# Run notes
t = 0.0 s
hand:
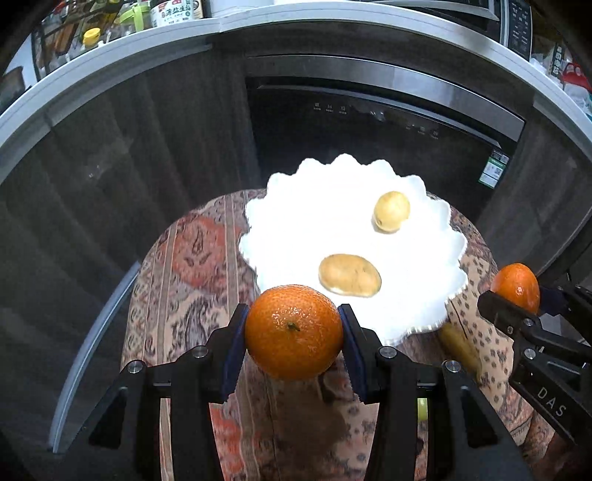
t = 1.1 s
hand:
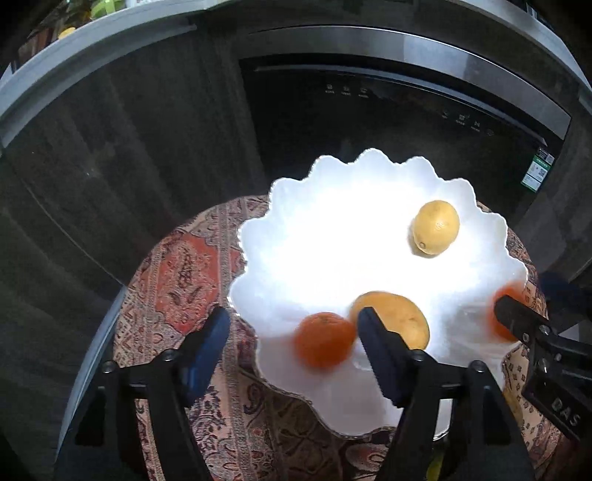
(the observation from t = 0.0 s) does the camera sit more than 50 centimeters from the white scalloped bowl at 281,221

No

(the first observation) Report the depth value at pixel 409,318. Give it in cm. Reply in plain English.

Close to 21.9 centimeters.

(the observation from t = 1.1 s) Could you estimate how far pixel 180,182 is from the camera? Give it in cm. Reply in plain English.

It's about 37.3 centimeters away.

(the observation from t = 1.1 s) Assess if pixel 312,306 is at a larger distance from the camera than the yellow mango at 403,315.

Yes

